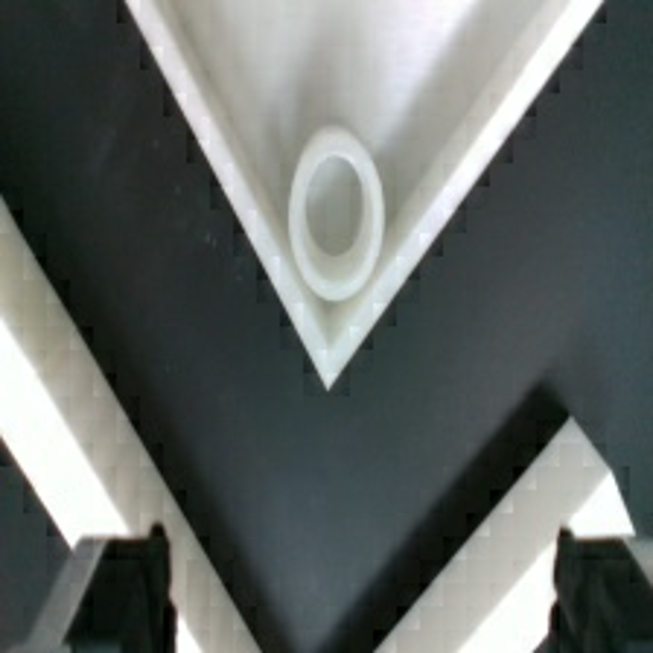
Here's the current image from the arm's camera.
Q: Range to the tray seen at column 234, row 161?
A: Approximately 15.4 centimetres.
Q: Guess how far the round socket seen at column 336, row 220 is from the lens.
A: Approximately 17.9 centimetres.
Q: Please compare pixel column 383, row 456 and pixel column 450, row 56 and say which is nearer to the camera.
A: Pixel column 450, row 56.
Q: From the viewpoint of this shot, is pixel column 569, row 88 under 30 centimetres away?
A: Yep.
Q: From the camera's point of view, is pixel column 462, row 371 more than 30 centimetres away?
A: Nope.
